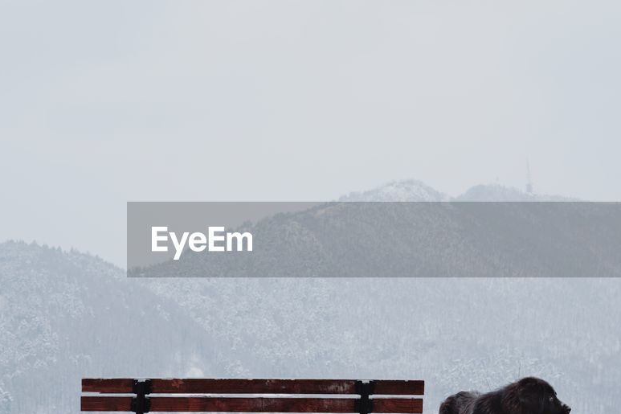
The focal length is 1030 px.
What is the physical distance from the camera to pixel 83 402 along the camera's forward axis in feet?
26.8

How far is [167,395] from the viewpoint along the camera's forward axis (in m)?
8.21

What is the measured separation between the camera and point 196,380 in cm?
825

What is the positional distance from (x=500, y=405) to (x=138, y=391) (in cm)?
288

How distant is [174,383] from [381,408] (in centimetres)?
169

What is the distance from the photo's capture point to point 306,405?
8229 mm

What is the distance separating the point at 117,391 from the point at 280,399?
1333 millimetres

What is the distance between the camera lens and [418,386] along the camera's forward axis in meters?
8.36

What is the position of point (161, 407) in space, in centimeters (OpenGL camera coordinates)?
(-118, -159, -807)

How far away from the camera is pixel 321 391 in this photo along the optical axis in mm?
8236

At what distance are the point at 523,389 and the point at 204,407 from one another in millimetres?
2530

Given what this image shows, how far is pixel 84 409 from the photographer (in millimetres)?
7961

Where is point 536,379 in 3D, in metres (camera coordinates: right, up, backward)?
(1.79, -1.37, -8.17)

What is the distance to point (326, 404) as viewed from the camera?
8211 millimetres

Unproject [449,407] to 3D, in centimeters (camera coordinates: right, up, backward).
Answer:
(116, -168, -857)

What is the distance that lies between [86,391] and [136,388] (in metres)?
0.47

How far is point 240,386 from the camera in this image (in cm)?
817
